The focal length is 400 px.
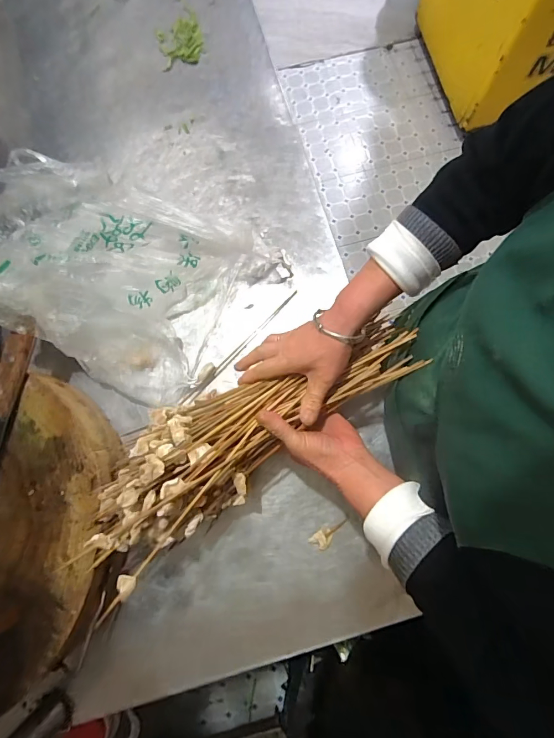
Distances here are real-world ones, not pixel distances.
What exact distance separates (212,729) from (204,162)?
1.414 meters

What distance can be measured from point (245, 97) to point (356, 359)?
0.552 metres

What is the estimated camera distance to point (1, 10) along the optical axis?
0.740 m

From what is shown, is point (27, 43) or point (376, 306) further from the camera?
point (27, 43)

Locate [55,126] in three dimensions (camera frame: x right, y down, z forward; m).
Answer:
(-0.398, -0.445, 0.675)

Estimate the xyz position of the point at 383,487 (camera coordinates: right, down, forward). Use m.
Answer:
(0.112, 0.116, 0.431)

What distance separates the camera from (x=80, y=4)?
2.350 ft

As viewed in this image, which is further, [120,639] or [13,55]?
[13,55]

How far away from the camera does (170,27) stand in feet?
2.353

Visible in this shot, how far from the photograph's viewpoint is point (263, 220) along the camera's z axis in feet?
2.088

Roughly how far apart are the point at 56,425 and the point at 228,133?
546mm

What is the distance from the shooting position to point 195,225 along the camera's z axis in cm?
53.9

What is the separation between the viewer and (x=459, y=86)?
4.278 feet

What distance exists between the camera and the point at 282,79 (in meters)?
1.518

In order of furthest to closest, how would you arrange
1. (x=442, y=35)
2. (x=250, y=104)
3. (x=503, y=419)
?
1. (x=442, y=35)
2. (x=250, y=104)
3. (x=503, y=419)

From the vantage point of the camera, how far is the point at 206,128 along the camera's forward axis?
667 mm

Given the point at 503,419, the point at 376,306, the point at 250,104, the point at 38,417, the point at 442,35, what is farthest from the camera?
the point at 442,35

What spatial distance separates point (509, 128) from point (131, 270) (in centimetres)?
46.1

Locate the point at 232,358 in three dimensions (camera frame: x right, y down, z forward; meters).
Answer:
(-0.067, -0.026, 0.612)

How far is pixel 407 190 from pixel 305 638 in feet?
4.624

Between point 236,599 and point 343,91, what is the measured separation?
1761mm

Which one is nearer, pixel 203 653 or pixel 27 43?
pixel 203 653

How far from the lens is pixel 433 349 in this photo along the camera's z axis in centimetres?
43.9
